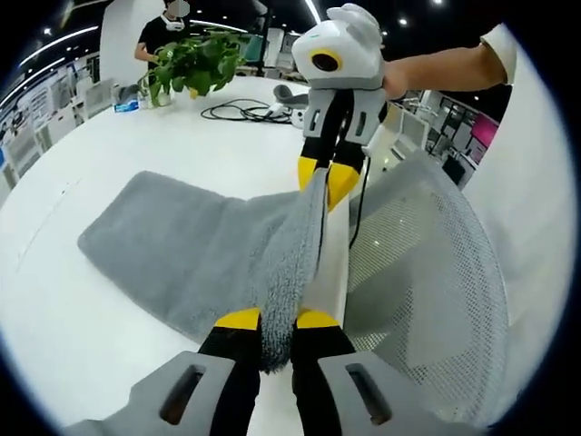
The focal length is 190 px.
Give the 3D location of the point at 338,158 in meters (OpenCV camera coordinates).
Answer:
(0.047, -0.056, 0.159)

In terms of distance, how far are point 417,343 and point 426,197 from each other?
0.633 ft

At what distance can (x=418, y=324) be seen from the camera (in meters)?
0.160

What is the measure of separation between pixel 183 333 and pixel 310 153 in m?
0.221

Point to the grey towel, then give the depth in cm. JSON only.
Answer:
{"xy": [182, 250], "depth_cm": 20.1}

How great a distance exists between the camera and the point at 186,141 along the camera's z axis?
389 millimetres

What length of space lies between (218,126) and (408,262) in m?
0.536

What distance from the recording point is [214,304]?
17.1cm

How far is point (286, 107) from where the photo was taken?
64.0cm

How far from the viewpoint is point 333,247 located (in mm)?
272

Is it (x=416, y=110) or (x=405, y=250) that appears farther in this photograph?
(x=416, y=110)

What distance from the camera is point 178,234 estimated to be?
0.212m

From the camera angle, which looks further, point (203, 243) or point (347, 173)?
point (203, 243)

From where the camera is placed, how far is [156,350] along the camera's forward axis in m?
0.131

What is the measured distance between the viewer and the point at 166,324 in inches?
6.01

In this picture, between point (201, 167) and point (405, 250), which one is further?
point (201, 167)

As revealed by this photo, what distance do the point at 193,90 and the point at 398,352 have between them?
31.26 inches

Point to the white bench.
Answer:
[83,335]

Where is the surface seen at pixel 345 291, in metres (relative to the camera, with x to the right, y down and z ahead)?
(0.078, 0.088, 0.228)
